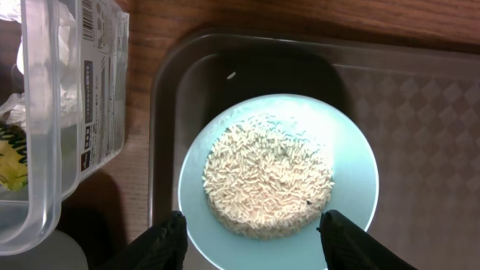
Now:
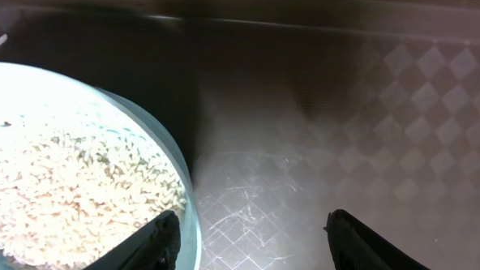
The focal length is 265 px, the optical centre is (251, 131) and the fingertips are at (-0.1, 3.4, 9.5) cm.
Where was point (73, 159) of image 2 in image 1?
[268, 154]
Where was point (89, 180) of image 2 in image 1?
[278, 167]
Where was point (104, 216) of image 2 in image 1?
[285, 192]
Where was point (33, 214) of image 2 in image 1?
[247, 190]
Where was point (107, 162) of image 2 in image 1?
[287, 156]
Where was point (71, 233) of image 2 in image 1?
[267, 202]
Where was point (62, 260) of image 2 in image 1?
[259, 220]
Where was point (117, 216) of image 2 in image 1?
[293, 192]
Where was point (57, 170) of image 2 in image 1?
[259, 161]
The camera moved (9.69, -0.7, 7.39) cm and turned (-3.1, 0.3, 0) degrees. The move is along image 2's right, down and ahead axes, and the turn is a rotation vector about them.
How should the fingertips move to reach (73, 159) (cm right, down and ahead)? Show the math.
In image 1: (268, 154)
Lens distortion: small
Without the rotation = (268, 154) rotated by (3.1, -0.3, 0) degrees = (267, 140)
Shift in x = 267 - 73 = 194 px
Pixels from centre = 267 - 251 = 16 px
Depth = (focal length · move right - pixels from centre · move ahead) / shift = (265 · 9.69 - 16 · 7.39) / 194 = (2567.85 - 118.24) / 194 = 2449.61 / 194 = 12.6 cm
Right of the camera ≈ -8.6 cm
Down from the camera ≈ 1.4 cm
Offset = (right, down, depth) - fingertips = (-8.6, 1.4, 12.6) - (-0.1, 3.4, 9.5) = (-8.5, -2.0, 3.1) cm
If I closed now, would that point be between the fingertips? no
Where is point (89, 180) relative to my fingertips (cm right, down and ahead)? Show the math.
In image 1: (278, 167)
Lens distortion: small
Without the rotation = (278, 167) rotated by (3.1, -0.3, 0) degrees = (276, 152)
Shift in x = 276 - 89 = 187 px
Pixels from centre = 276 - 251 = 25 px
Depth = (focal length · move right - pixels from centre · move ahead) / shift = (265 · 9.69 - 25 · 7.39) / 187 = (2567.85 - 184.75) / 187 = 2383.1 / 187 = 12.7 cm
Right of the camera = (x - centre x) · depth / focal length = (89 - 251) · 12.7 / 265 = -7.8 cm
Down from the camera = (y - centre y) · depth / focal length = (180 - 131) · 12.7 / 265 = 2.3 cm
Offset = (right, down, depth) - fingertips = (-7.8, 2.3, 12.7) - (-0.1, 3.4, 9.5) = (-7.7, -1.1, 3.2) cm
If I closed now, would that point be between the fingertips? no
